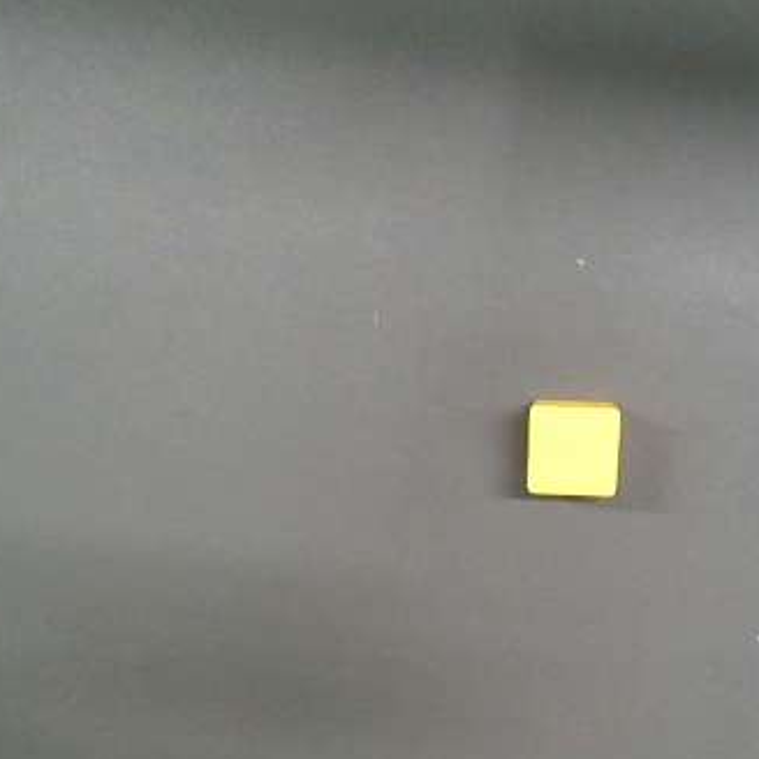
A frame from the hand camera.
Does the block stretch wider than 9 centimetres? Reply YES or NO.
NO
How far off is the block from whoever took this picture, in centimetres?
approximately 50.1 centimetres
